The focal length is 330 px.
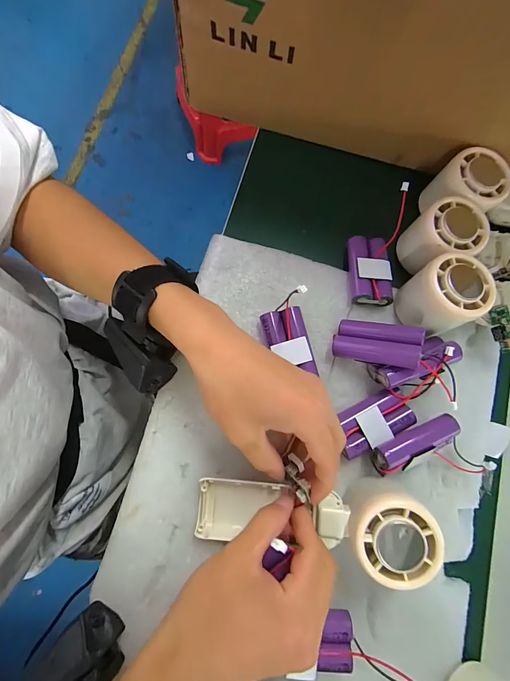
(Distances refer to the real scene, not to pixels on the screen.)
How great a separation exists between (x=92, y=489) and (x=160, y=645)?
22.2 centimetres

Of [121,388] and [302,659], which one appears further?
[121,388]

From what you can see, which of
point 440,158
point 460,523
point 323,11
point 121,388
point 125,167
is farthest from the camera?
point 125,167

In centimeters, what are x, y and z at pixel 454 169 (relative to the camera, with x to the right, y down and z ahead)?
(17.9, -15.3, 29.5)

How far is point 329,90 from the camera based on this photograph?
0.28 metres

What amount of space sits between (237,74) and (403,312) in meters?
0.25

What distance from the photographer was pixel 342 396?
0.935 ft

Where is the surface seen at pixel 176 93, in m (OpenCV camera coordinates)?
(-0.261, -0.824, 1.096)

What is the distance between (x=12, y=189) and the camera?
0.738 feet

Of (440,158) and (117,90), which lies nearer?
(440,158)

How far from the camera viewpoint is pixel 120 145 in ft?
3.80

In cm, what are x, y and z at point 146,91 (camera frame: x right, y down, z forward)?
(-38.2, -87.6, 115.6)

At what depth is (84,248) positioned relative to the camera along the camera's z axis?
9.35 inches

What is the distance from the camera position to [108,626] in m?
0.21

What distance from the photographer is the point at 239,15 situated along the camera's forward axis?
239 millimetres

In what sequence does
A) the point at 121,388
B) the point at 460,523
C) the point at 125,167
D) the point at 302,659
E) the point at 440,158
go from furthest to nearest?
1. the point at 125,167
2. the point at 121,388
3. the point at 440,158
4. the point at 460,523
5. the point at 302,659

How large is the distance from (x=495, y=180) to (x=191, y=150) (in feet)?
3.64

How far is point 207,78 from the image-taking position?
0.30 m

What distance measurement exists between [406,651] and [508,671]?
0.268 feet

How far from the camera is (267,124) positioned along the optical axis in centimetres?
33.3

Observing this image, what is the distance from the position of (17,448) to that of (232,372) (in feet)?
0.52

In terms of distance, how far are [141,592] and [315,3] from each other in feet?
1.40

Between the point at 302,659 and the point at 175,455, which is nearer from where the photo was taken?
the point at 302,659
